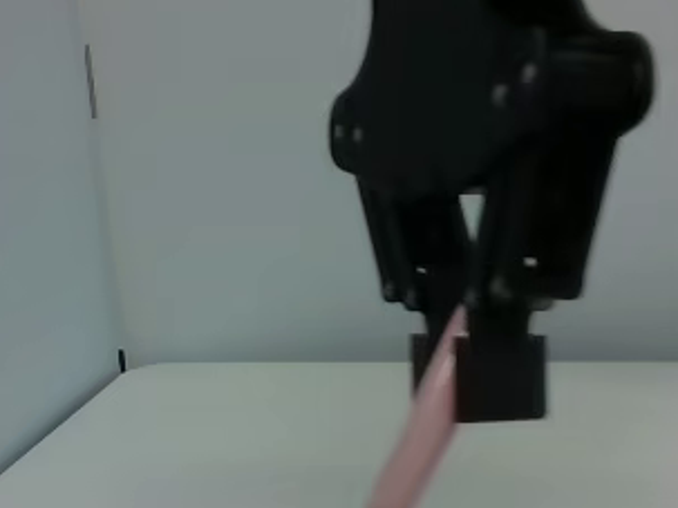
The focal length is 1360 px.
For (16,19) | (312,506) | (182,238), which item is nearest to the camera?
(312,506)

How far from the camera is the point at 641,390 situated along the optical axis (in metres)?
0.744

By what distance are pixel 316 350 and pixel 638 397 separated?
20.8cm

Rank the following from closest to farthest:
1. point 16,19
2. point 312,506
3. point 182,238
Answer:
point 312,506, point 16,19, point 182,238

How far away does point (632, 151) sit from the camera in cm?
80.0

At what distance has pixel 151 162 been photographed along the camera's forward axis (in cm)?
83.9

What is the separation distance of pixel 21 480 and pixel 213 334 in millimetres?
209

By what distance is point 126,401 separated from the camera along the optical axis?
2.590ft

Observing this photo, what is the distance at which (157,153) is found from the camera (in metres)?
0.837

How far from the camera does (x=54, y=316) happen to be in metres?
0.766

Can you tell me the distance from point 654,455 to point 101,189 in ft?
1.230

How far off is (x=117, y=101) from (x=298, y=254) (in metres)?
0.145

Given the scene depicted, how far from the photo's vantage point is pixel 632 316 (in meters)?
0.819

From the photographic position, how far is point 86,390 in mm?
804

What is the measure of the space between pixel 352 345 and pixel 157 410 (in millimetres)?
139

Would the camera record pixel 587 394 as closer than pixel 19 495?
No

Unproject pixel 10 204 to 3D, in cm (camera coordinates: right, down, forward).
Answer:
(-17.5, -2.7, 71.8)

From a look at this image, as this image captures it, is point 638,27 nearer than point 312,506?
No

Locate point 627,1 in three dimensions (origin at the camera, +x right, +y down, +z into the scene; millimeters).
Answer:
(157, -138, 784)

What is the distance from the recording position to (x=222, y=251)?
845 millimetres

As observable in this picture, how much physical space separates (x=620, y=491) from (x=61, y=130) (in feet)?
1.241

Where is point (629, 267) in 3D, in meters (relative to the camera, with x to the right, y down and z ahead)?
(0.167, 0.009, 0.813)
